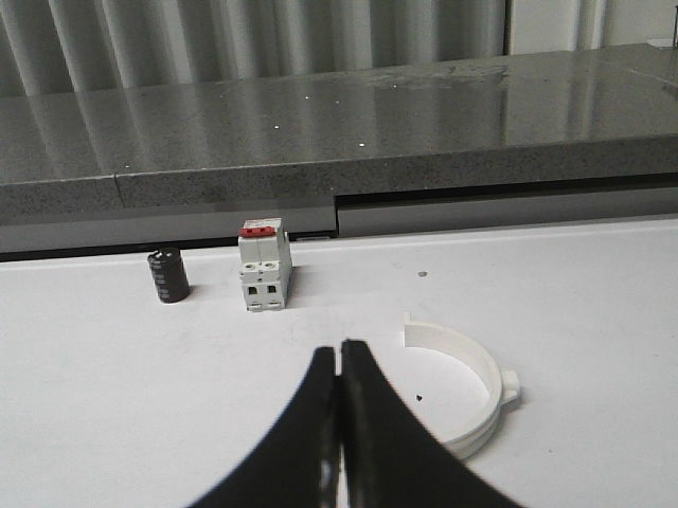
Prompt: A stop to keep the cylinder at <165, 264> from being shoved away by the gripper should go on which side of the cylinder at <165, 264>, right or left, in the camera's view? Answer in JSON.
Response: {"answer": "left"}

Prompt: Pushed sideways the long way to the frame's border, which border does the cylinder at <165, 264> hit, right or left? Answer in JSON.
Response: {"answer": "right"}

